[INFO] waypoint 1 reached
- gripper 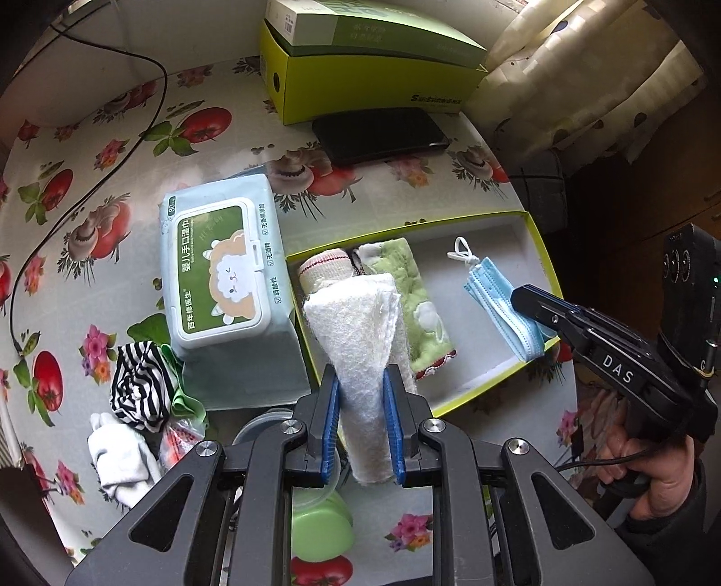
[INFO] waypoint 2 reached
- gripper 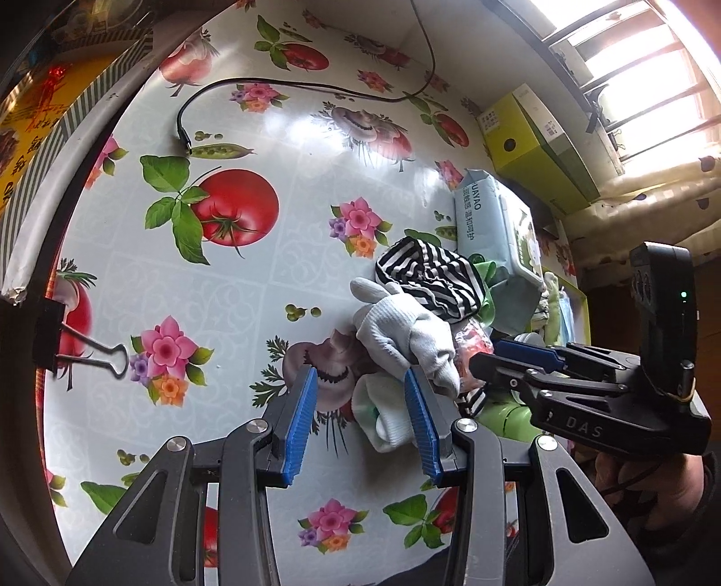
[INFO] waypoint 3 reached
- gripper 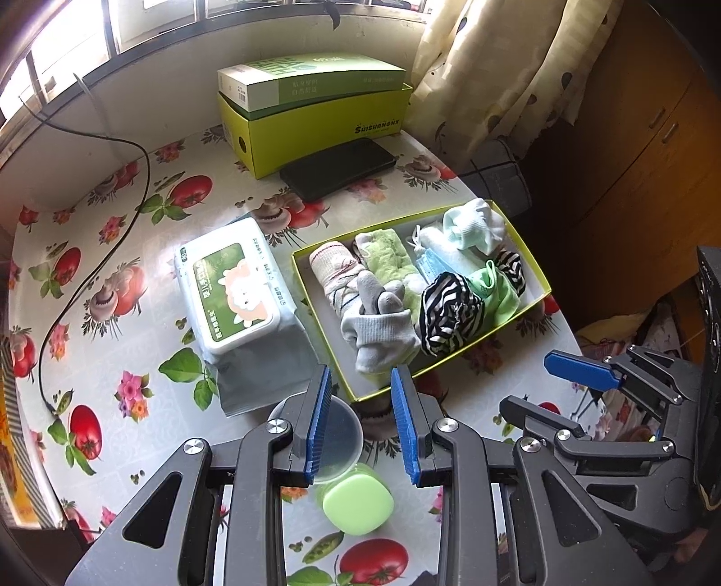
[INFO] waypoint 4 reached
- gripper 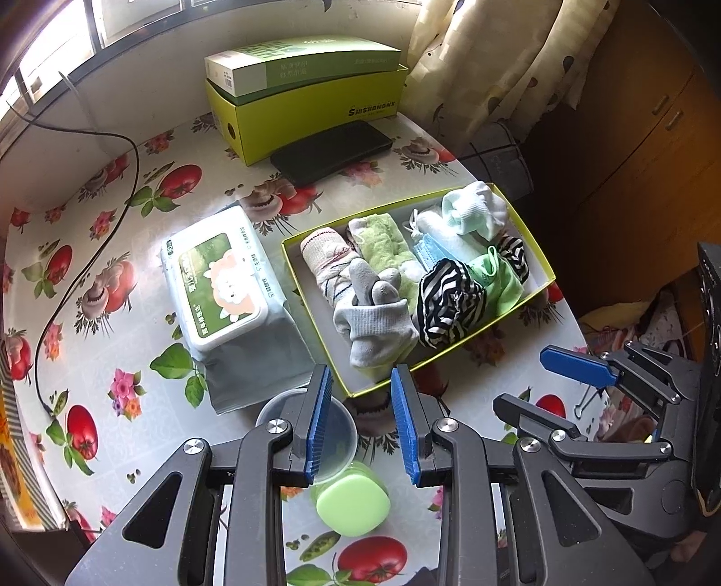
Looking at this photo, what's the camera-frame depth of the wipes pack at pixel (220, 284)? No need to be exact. 190 mm
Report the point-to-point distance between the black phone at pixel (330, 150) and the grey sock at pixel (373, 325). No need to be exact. 261 mm
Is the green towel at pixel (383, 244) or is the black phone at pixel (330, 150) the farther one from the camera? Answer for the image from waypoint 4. the black phone
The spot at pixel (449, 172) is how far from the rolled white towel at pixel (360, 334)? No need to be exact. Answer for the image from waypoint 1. 283 mm
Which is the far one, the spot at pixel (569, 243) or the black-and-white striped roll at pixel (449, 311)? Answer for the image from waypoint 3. the spot at pixel (569, 243)
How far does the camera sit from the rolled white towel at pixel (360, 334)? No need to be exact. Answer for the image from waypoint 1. 107 mm
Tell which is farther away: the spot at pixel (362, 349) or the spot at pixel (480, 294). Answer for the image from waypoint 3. the spot at pixel (480, 294)
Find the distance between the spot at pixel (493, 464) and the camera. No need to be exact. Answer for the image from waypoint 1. 62 mm
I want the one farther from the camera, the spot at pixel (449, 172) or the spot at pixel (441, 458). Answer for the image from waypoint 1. the spot at pixel (449, 172)
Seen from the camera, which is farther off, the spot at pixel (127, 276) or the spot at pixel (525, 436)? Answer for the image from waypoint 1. the spot at pixel (525, 436)
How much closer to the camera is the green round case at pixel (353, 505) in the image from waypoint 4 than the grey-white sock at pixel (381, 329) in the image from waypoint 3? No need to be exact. 60 mm
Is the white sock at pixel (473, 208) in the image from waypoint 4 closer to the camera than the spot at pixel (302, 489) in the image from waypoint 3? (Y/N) N
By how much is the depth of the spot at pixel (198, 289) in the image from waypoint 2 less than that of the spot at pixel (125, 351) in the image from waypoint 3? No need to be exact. 62 mm
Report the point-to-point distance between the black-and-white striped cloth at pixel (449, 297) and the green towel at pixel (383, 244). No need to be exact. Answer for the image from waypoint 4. 75 mm
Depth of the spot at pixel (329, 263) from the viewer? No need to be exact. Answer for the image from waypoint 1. 199 mm
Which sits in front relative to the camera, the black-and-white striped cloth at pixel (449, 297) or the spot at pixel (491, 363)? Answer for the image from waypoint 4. the black-and-white striped cloth at pixel (449, 297)
